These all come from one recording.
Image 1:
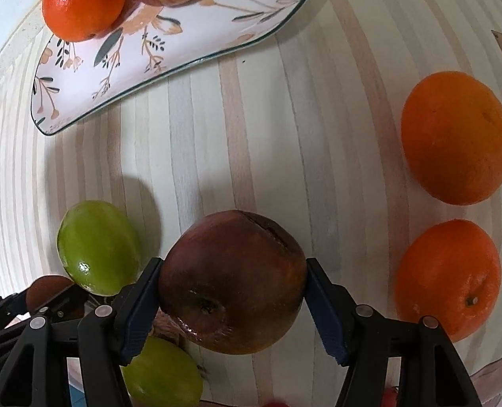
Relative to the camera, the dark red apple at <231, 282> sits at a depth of 8.5 centimetres.
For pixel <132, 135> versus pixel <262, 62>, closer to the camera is pixel <262, 62>.
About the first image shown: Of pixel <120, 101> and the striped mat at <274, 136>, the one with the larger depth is pixel <120, 101>.
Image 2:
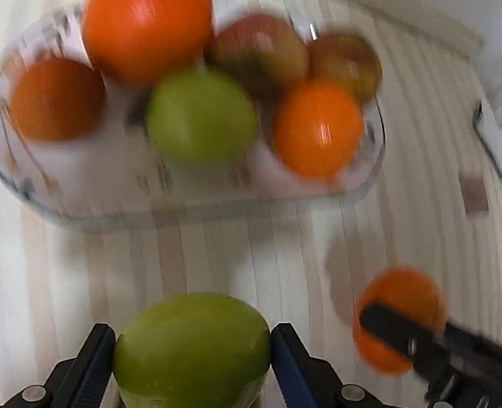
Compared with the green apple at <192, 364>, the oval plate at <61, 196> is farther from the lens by 8.1 centimetres.
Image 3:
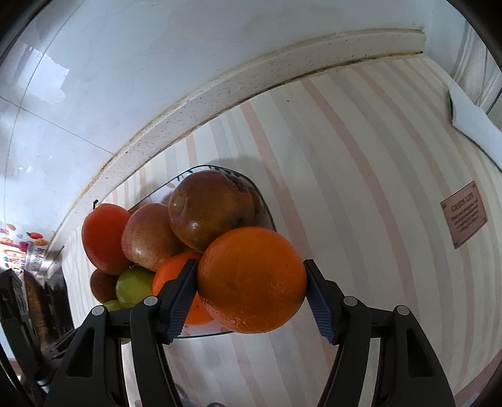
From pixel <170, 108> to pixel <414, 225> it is 29.4 centimetres.
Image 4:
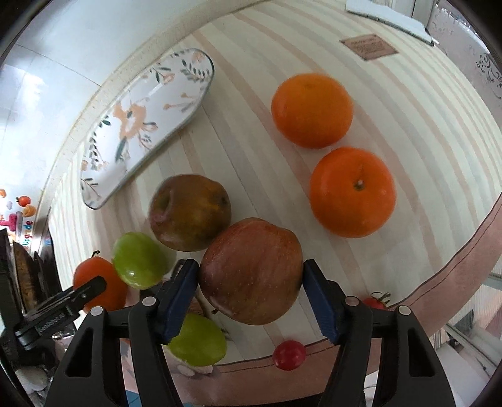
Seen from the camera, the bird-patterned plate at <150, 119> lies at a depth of 21.3 centimetres.
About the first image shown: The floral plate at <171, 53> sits 13.6 centimetres from the camera.
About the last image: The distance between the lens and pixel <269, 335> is 15.4 centimetres.
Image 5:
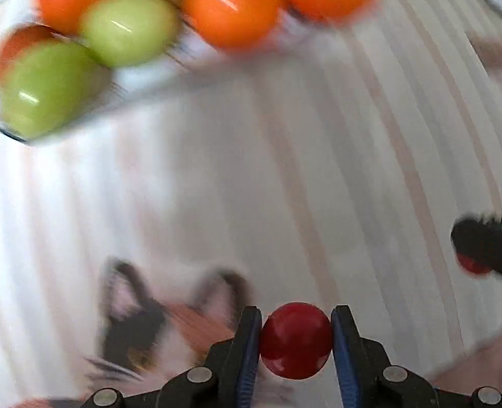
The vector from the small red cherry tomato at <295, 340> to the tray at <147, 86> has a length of 19.4 centimetres.
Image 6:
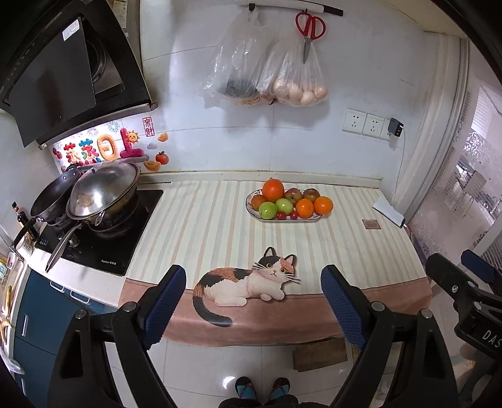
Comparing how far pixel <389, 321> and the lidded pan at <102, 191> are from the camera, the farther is the lidded pan at <102, 191>.
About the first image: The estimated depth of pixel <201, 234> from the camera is 9.6 centimetres.
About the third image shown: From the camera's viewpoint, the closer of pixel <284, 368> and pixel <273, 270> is pixel <273, 270>.
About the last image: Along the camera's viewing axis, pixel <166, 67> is 45.8 centimetres out.
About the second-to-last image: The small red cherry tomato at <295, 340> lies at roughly 10.5 centimetres from the camera.
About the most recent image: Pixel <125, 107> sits 47.3 centimetres from the camera.
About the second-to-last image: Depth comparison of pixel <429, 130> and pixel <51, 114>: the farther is pixel <429, 130>.
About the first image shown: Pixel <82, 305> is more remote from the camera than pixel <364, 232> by 2.2 centimetres.
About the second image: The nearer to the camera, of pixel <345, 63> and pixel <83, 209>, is pixel <83, 209>.
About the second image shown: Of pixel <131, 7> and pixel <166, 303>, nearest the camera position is pixel <166, 303>.
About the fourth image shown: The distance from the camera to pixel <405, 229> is 12.7 centimetres.
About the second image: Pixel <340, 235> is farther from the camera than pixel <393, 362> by 9.9 centimetres.
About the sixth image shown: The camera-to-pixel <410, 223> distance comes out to 70.3 centimetres.
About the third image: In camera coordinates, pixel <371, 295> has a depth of 12.8 centimetres.
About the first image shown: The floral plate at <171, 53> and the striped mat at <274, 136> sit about 9.2 centimetres from each other.
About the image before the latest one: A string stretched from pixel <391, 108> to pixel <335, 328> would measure 18.9 centimetres.
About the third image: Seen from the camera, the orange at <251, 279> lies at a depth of 8.5 centimetres.
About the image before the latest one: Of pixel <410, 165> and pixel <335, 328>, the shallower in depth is pixel <335, 328>.
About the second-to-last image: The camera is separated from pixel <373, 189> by 21.2 centimetres.
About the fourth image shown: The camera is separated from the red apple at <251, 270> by 9.8 centimetres.
